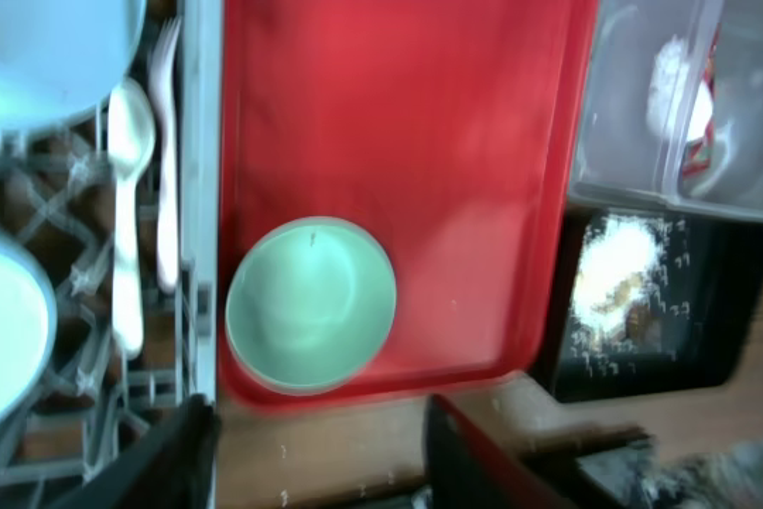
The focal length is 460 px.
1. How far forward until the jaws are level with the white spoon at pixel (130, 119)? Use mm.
197 mm.
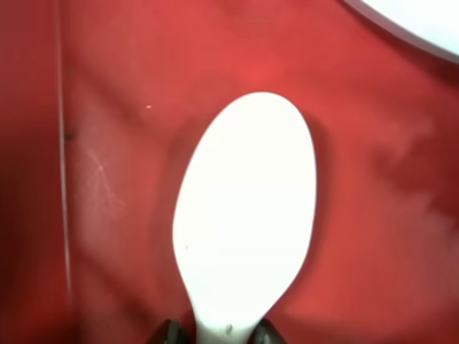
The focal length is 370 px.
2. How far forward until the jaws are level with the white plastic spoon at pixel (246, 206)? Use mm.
9 mm.
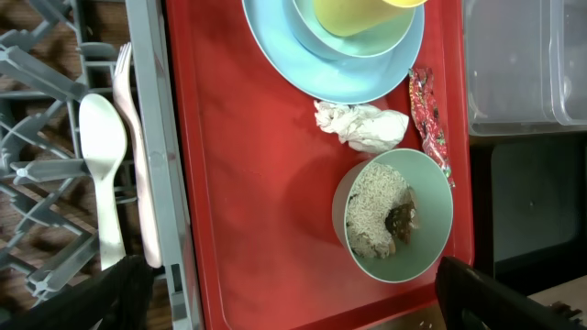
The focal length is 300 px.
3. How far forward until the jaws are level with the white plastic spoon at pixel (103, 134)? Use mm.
112 mm.
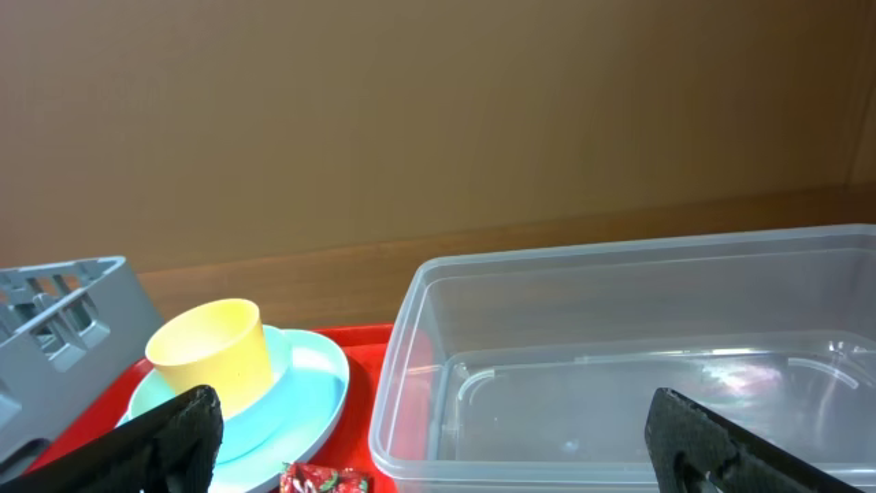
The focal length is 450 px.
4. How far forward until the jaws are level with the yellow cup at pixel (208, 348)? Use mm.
183 mm.
